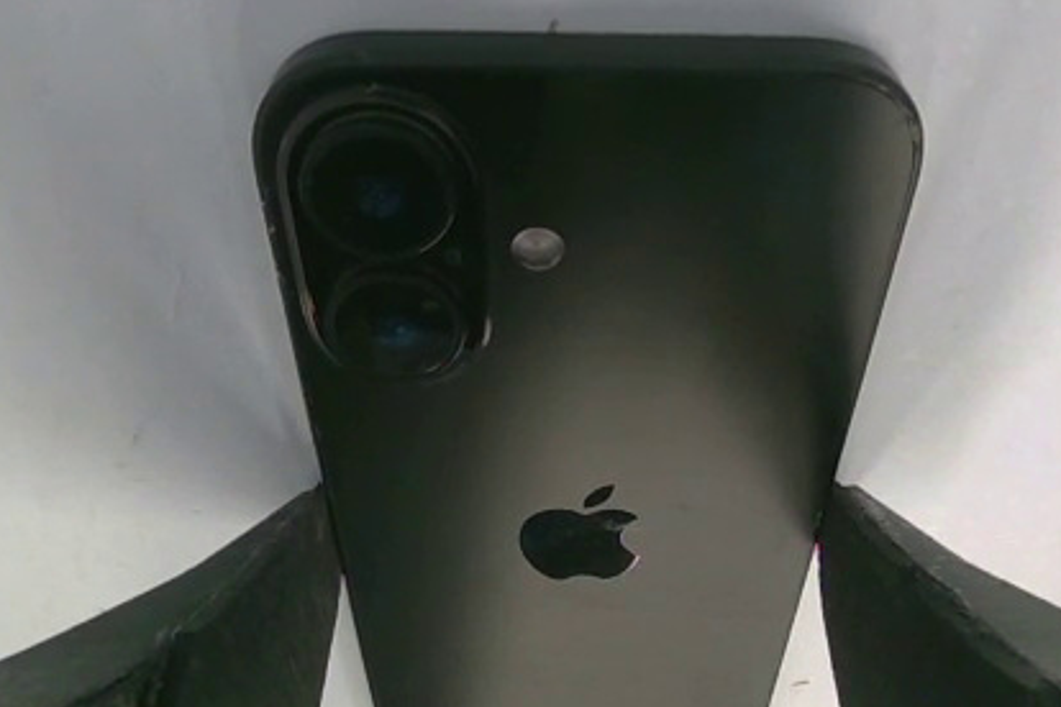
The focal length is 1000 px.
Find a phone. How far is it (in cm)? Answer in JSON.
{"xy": [588, 265], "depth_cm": 11.0}
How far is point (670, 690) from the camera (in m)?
0.173
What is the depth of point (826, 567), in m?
0.143
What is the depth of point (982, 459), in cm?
14.5
